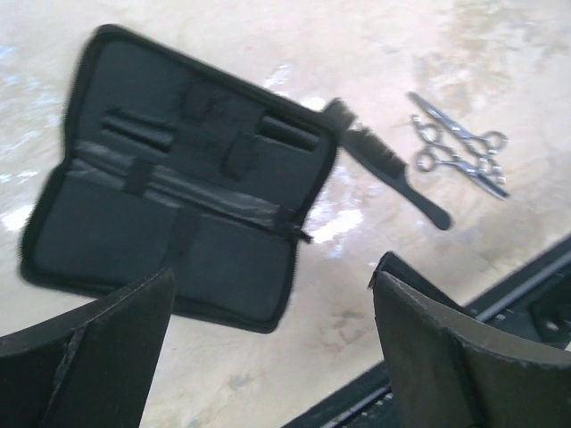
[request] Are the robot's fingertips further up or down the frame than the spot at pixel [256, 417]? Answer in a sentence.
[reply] The robot's fingertips are further up in the frame.
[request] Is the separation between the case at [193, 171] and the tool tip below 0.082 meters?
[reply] nope
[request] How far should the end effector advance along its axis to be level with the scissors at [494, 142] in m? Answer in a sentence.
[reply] Projected onto the approach axis, the distance from the fingertips to the scissors at [494, 142] comes to 0.270 meters.
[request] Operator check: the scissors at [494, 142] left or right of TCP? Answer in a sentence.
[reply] In the photo, the scissors at [494, 142] is found to the right of the gripper.
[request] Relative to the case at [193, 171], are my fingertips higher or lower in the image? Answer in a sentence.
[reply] In the image, the fingertips appear lower than the case at [193, 171].
